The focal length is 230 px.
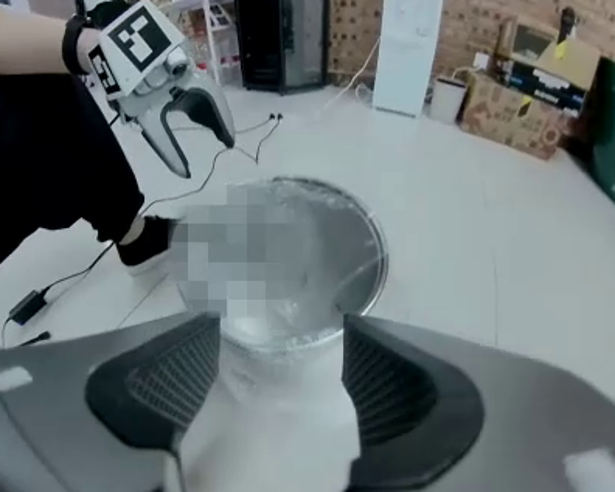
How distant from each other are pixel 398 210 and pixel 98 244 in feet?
3.200

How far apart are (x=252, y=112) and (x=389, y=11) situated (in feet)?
3.161

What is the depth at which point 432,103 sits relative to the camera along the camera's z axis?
1175 millimetres

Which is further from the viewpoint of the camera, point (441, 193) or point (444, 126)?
point (444, 126)

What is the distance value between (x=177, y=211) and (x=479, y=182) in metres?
1.156

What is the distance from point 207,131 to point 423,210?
1086mm

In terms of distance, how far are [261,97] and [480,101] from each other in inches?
54.86

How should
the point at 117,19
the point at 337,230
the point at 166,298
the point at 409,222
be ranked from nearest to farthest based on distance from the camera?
the point at 117,19
the point at 337,230
the point at 166,298
the point at 409,222

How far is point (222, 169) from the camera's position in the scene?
2.751 feet

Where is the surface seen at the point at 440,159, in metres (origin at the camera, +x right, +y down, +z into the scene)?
(0.604, -0.366, 0.939)

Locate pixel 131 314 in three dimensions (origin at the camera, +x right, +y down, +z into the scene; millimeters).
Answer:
(-418, 183, 480)

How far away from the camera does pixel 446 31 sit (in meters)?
1.012

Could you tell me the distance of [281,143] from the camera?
3.225 ft

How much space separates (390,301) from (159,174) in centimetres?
94.5

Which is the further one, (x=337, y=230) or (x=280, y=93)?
(x=280, y=93)

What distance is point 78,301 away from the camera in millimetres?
471

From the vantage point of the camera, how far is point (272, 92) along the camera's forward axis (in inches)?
58.59

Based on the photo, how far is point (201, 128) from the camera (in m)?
1.093

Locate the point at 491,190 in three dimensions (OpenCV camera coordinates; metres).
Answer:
(0.751, -0.194, 0.815)

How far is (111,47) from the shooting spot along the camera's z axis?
0.119 m

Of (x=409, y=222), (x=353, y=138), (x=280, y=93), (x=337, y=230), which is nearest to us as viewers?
(x=337, y=230)

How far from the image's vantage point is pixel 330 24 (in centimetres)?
124.4
